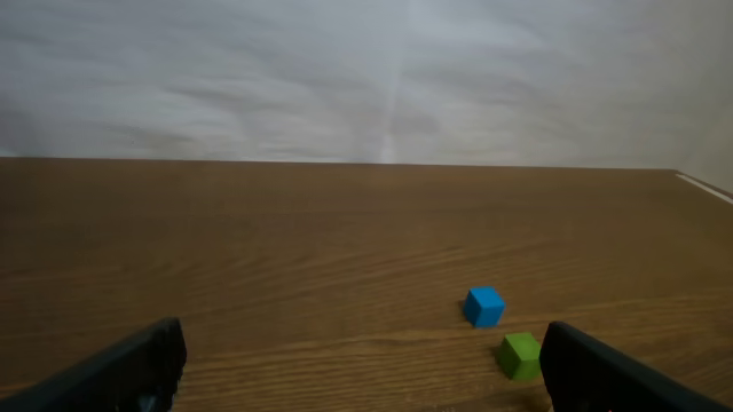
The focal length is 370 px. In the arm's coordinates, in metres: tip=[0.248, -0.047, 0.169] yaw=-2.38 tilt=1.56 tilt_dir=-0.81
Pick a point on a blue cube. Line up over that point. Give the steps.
Blue cube: at (483, 306)
Where the gripper would land: below the picture
Error right in the picture ≈ 0.127 m
Error up in the picture ≈ 0.205 m
Picture right, in the arm's axes = (cos(yaw), sin(yaw)) = (cos(-2.38), sin(-2.38)) = (-0.724, -0.690)
Picture up, in the arm's axes = (-sin(yaw), cos(yaw)) = (0.690, -0.724)
Move = error right × picture right + error up × picture up = 0.127 × (-0.724, -0.690) + 0.205 × (0.690, -0.724) = (0.050, -0.236) m
Goal = tip + move = (0.248, -0.047) + (0.050, -0.236) = (0.298, -0.283) m
Distance to move = √(0.050² + (-0.236)²) = 0.241 m
Lined up to begin with (within 0.02 m)? 0.241 ≥ 0.02, so no
